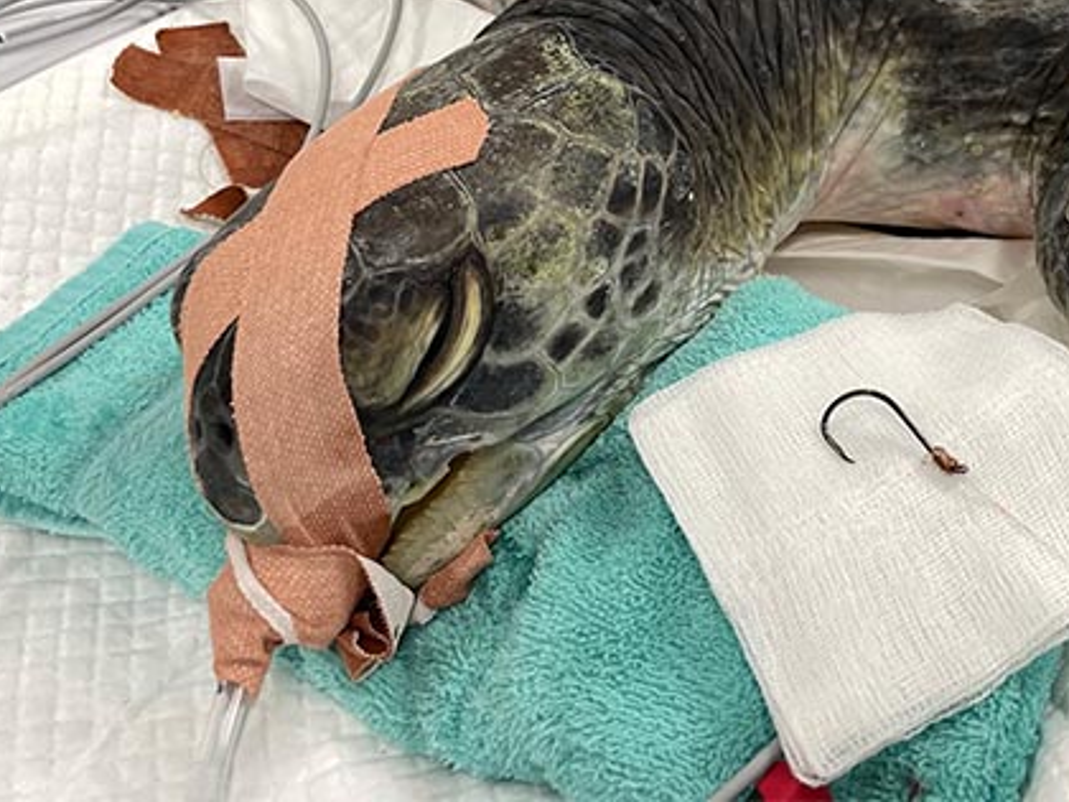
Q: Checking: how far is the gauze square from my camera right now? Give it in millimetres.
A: 465mm.
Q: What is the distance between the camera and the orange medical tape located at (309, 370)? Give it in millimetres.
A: 462mm.
